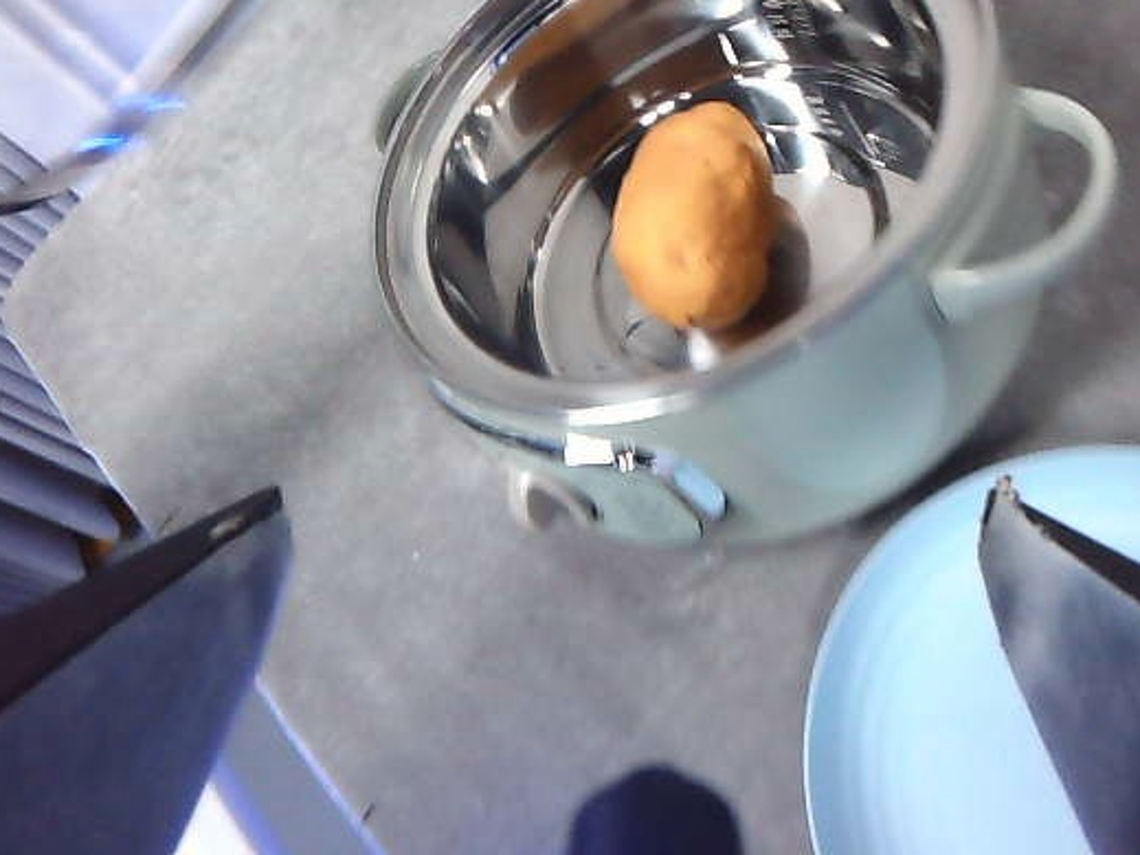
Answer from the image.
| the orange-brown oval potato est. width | 6.1 cm |
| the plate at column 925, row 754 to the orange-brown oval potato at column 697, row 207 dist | 20.5 cm |
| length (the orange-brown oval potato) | 9.1 cm |
